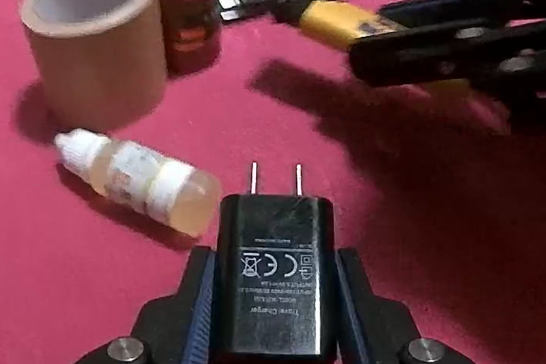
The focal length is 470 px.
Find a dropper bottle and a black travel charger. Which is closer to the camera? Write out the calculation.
Dropper bottle: pixel (144, 181), depth ≈ 14.0 cm
Black travel charger: pixel (275, 272), depth ≈ 10.8 cm
Depths: 10.8 < 14.0
Closer to the camera: black travel charger
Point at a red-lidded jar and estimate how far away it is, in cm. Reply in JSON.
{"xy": [190, 17], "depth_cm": 17.9}
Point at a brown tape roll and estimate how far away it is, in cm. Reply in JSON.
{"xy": [97, 48], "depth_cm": 14.8}
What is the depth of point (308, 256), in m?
0.110
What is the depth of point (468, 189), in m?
0.170
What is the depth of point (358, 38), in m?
0.160
